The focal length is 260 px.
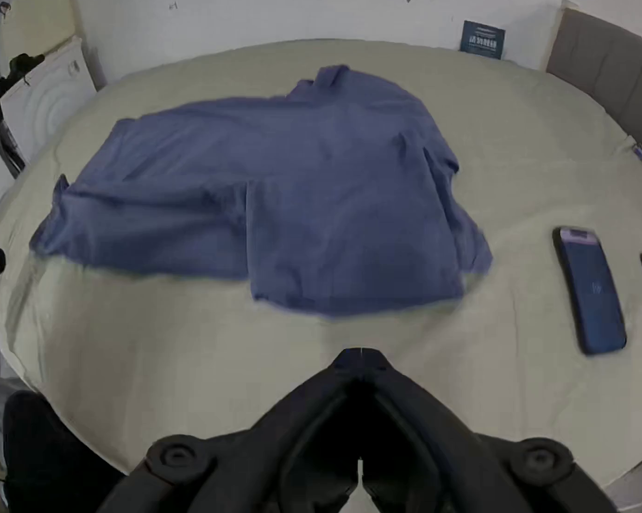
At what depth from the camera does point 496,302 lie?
0.627 feet

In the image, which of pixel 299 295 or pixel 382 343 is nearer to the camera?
pixel 382 343

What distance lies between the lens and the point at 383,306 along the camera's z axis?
205mm

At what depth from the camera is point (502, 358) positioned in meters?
0.167

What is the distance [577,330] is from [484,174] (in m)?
0.212

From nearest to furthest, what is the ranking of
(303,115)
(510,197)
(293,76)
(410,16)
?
(510,197)
(303,115)
(293,76)
(410,16)

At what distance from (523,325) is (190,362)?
284 millimetres

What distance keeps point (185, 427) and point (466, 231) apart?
0.298 meters

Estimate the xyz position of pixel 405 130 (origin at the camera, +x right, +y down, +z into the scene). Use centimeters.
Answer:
(10.6, -16.3, 30.2)

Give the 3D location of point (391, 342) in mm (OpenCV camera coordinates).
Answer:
(52, 67, 190)

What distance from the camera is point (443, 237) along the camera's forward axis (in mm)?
215

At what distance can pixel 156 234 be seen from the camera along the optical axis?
0.864 feet

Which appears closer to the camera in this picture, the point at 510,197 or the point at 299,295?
the point at 299,295

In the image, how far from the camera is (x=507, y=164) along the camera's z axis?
0.901 ft

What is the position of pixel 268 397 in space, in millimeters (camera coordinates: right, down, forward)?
(-42, 105, 180)

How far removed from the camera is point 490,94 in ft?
1.297

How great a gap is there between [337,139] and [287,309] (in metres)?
0.228

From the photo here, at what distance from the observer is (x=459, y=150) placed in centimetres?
29.8

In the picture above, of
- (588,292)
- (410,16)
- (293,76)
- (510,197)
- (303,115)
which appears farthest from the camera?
(410,16)

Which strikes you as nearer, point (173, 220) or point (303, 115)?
point (173, 220)

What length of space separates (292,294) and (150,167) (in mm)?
321

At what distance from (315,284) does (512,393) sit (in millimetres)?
185

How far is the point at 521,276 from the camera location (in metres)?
0.199
